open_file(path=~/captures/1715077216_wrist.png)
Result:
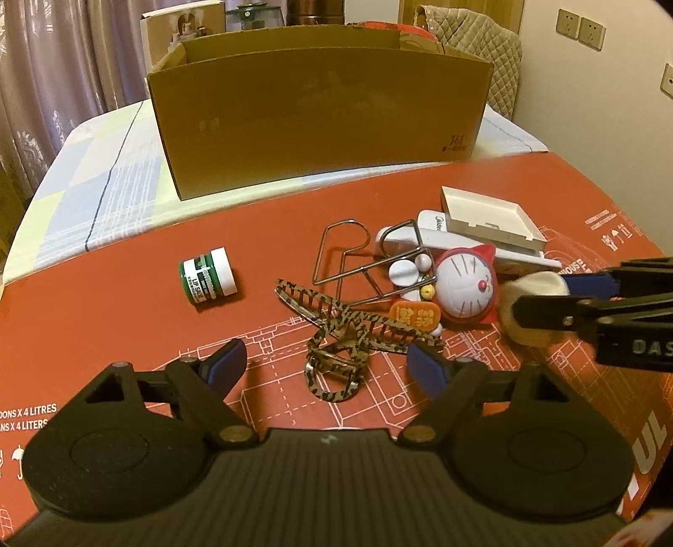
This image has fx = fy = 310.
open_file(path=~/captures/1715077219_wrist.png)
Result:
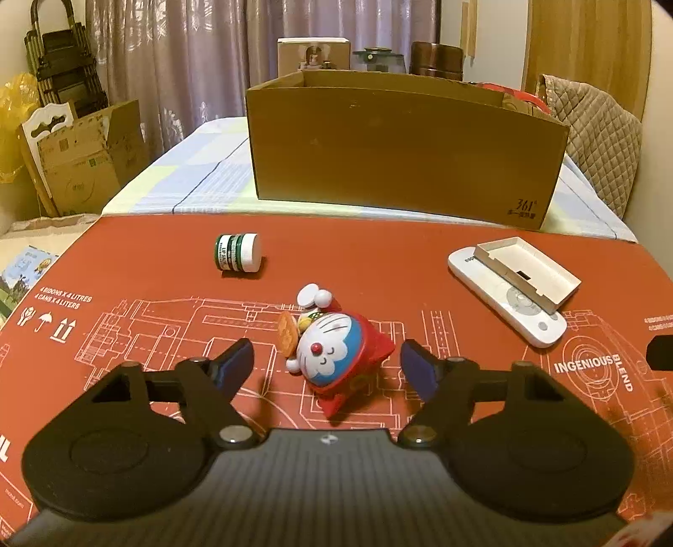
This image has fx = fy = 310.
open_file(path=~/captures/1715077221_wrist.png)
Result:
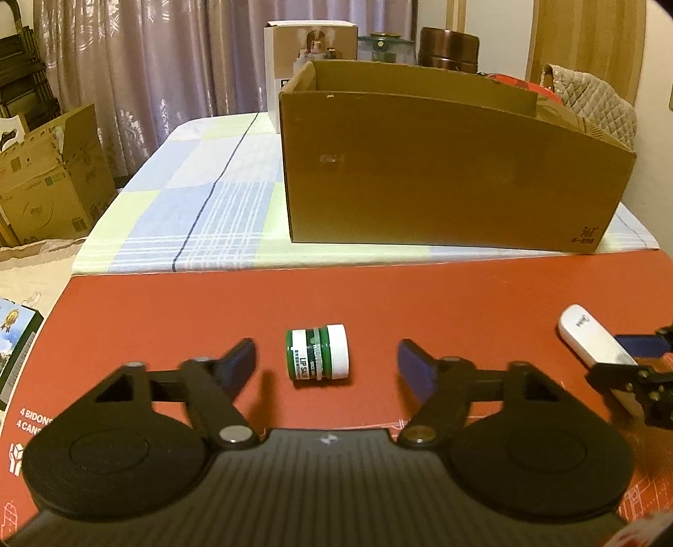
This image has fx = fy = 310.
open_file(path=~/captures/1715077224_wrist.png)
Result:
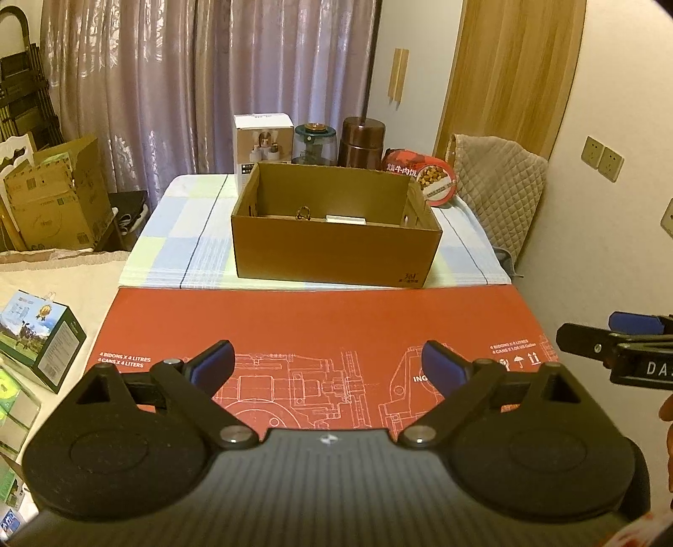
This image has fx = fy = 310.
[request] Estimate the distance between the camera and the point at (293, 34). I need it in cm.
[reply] 119.9 cm
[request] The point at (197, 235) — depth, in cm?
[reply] 61.5 cm
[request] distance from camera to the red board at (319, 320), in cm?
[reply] 49.0 cm
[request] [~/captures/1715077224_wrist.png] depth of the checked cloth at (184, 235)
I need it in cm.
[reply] 61.3 cm
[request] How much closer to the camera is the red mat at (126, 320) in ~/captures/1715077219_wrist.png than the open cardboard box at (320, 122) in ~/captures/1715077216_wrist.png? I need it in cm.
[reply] 5.0 cm
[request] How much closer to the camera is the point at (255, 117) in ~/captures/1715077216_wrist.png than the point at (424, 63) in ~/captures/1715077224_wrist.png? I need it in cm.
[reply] 60.7 cm
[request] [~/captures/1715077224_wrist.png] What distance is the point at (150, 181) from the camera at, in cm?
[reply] 159.6 cm
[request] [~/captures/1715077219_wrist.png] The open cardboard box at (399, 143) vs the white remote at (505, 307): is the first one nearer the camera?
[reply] no
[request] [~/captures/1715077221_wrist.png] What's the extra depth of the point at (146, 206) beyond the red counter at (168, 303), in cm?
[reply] 10.0 cm
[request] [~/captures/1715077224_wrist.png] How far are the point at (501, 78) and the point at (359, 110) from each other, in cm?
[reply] 90.5 cm
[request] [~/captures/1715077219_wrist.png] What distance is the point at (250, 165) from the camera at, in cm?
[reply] 43.3 cm
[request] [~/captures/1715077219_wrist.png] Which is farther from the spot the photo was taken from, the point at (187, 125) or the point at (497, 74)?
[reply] the point at (187, 125)
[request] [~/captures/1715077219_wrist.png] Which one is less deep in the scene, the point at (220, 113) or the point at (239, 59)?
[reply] the point at (239, 59)
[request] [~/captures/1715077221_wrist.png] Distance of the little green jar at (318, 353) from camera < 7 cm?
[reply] no
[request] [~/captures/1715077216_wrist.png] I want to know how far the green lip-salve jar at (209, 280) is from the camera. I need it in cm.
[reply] 18.4 cm
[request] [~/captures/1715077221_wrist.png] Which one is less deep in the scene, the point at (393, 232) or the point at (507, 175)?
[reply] the point at (507, 175)
